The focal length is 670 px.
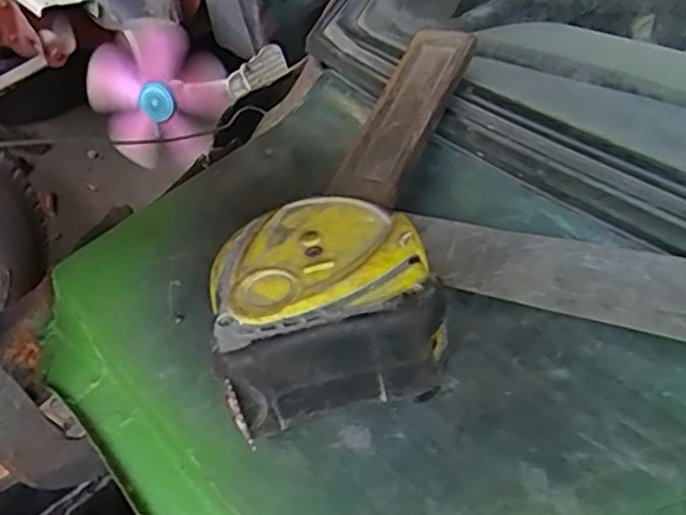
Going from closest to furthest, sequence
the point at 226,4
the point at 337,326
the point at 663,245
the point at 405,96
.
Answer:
the point at 337,326, the point at 663,245, the point at 405,96, the point at 226,4

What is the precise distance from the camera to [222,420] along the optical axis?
20.3cm

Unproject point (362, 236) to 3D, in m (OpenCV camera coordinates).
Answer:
(0.006, -0.006, 0.198)

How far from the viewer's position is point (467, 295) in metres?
0.220

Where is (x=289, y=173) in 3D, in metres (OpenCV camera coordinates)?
(-0.024, -0.038, 0.303)

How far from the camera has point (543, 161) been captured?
0.241 m

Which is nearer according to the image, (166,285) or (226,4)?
(166,285)

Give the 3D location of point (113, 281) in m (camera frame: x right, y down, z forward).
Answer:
(-0.089, 0.009, 0.262)

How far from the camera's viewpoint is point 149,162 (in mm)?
1432

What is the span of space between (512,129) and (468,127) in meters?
0.019

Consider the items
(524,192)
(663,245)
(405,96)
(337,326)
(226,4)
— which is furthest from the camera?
(226,4)

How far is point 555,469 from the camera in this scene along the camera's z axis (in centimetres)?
17.5

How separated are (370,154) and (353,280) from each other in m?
0.093

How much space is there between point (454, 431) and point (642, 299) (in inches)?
2.59

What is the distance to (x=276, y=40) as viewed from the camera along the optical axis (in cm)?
139.6

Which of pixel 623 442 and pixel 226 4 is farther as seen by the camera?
pixel 226 4

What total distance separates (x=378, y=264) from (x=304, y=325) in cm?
2.8

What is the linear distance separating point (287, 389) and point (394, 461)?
3.5 cm

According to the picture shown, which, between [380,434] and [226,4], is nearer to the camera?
[380,434]

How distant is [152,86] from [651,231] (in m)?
1.251

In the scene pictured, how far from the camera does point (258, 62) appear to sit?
1.403m

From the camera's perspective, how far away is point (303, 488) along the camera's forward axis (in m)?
0.183

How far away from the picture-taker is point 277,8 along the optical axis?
144.0 centimetres
